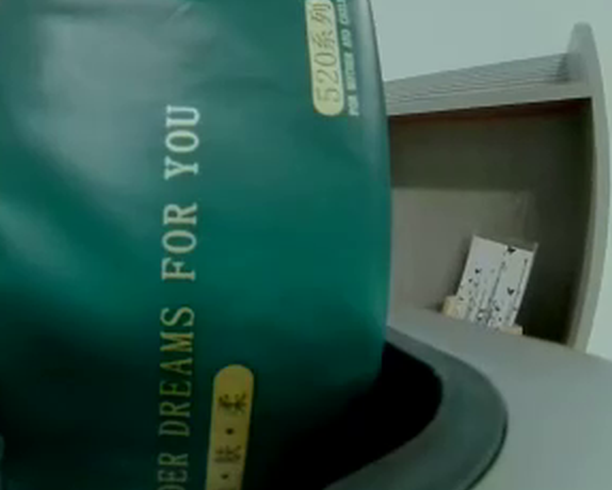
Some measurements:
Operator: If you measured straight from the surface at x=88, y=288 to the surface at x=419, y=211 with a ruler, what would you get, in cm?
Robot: Straight line: 46.2 cm.
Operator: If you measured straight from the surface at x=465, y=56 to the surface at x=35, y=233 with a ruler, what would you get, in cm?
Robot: Straight line: 49.5 cm.
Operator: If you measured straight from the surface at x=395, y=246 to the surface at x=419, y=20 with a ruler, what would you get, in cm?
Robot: Straight line: 31.9 cm.
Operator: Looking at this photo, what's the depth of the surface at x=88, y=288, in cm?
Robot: The surface at x=88, y=288 sits about 5.8 cm away.
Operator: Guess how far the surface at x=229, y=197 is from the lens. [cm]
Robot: About 6.7 cm from the camera.
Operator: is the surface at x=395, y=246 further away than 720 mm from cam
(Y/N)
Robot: N
